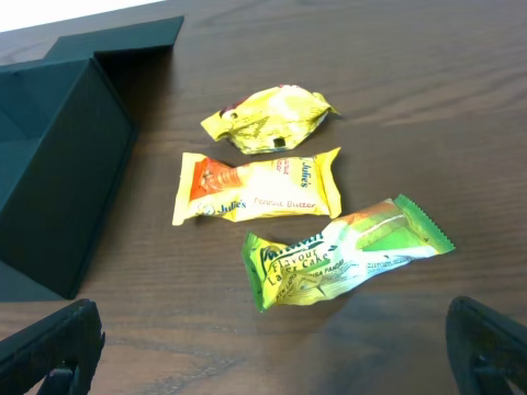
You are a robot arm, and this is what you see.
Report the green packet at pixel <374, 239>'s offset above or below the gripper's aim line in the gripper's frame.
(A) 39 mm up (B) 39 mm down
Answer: (B)
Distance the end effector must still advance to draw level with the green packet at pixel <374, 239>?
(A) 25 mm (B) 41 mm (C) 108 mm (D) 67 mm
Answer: (C)
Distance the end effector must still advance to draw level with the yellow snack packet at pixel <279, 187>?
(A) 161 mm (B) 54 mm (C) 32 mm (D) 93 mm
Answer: (A)
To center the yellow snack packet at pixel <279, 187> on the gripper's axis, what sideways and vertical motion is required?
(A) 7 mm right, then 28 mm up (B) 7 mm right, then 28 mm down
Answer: (B)
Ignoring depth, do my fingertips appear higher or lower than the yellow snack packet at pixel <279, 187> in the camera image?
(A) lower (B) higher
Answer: (A)
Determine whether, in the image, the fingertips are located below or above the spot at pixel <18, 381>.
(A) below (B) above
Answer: (B)
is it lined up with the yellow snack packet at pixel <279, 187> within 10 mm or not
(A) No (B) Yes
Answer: (A)
